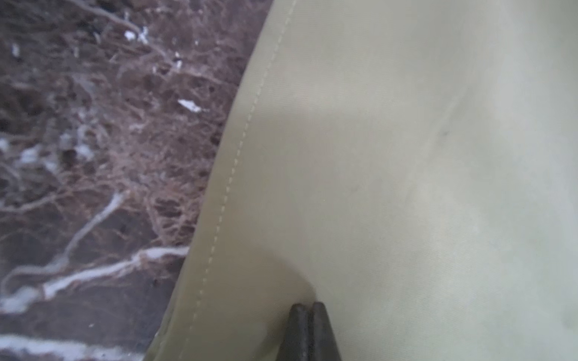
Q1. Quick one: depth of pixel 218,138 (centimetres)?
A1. 9 cm

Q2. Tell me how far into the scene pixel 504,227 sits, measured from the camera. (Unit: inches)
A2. 3 in

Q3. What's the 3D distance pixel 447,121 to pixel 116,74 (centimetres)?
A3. 11 cm

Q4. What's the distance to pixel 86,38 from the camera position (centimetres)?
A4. 9 cm

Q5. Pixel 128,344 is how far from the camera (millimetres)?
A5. 93 mm

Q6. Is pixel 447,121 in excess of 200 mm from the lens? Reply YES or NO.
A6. NO

